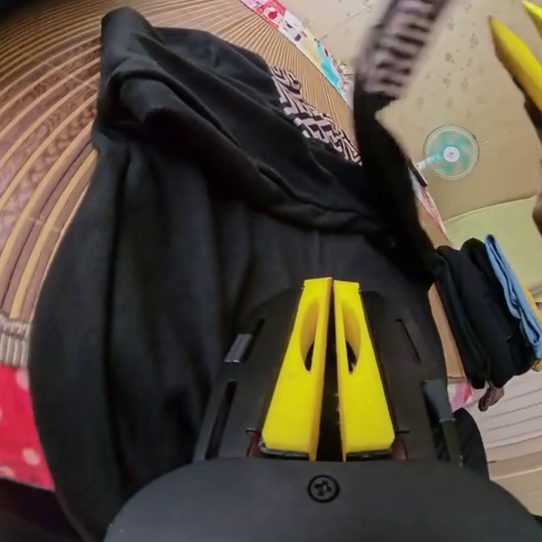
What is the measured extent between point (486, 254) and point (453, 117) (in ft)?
4.535

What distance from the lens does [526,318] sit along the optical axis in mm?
372

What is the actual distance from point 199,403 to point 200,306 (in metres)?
0.045

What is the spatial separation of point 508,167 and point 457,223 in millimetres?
713

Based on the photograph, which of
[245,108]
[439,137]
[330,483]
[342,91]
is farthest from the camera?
[439,137]

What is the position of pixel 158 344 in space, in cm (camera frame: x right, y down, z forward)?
(-4.7, 2.9, 10.1)

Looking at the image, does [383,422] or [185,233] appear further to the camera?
[185,233]

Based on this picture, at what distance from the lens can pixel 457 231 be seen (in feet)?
6.218

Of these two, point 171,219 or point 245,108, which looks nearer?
point 171,219

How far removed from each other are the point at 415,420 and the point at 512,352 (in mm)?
618

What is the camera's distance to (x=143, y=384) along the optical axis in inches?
3.58

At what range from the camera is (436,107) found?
1.222 meters

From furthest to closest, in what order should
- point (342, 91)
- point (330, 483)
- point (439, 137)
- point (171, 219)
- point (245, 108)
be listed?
point (439, 137) > point (342, 91) > point (245, 108) > point (171, 219) > point (330, 483)

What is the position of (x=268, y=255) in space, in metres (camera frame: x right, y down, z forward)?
(-0.002, -0.010, 0.173)

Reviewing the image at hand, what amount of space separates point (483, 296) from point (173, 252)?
2.083 feet

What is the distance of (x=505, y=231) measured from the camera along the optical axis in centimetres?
159.4

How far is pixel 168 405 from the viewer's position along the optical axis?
3.72 inches

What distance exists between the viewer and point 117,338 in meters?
0.091

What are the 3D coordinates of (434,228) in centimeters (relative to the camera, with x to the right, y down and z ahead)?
(71.9, -20.6, 97.9)

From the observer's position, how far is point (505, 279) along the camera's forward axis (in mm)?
439

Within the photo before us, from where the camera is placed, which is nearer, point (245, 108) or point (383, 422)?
point (383, 422)

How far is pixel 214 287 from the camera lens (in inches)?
5.15

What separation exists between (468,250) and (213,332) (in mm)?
700
